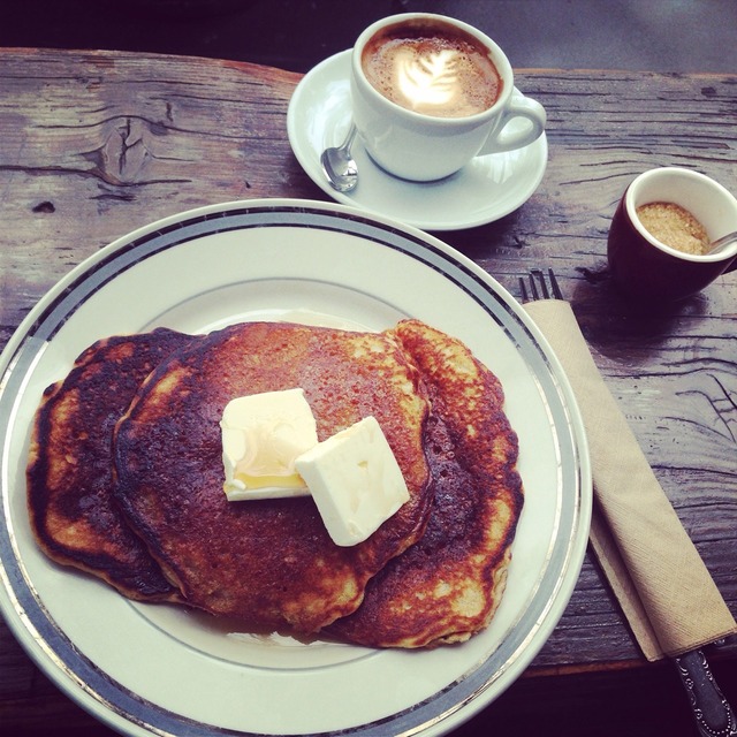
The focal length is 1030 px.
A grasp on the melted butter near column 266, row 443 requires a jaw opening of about 1.4 inches.
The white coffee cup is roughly 3.5 inches across.
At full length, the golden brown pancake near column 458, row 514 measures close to 5.4 inches.
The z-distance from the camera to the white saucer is 22.6 inches.
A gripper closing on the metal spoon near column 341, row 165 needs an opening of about 0.8 inches.
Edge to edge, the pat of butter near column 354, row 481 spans 1.6 inches.
